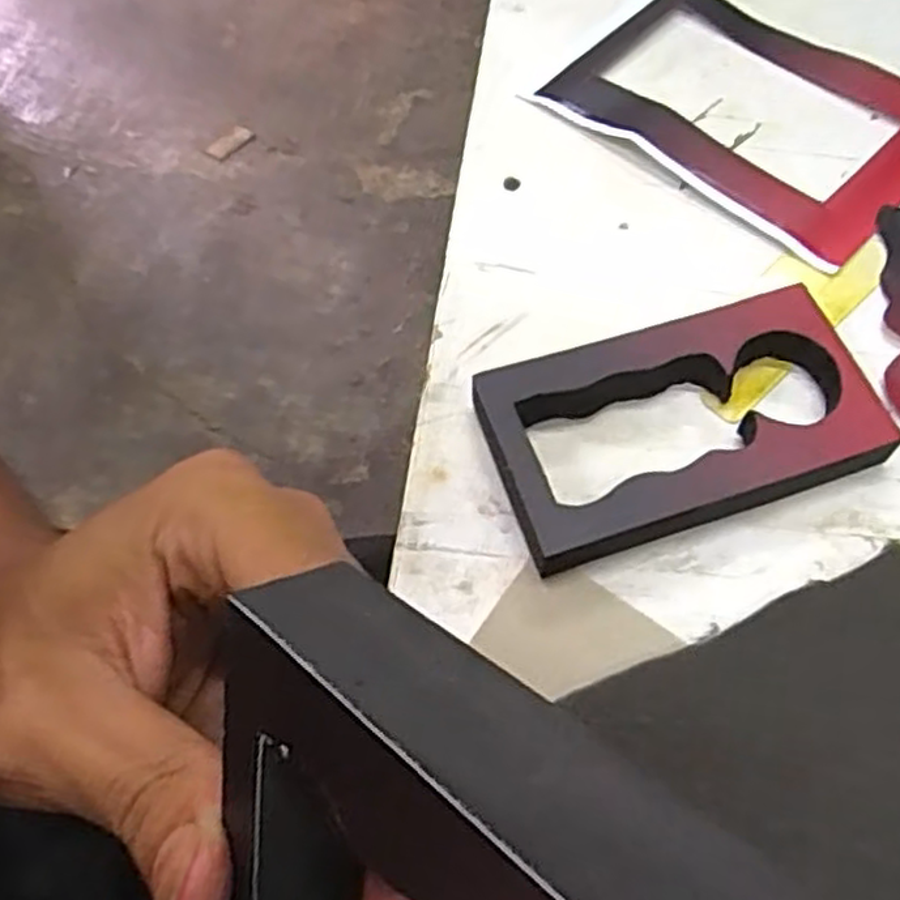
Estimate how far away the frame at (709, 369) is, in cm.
34.5
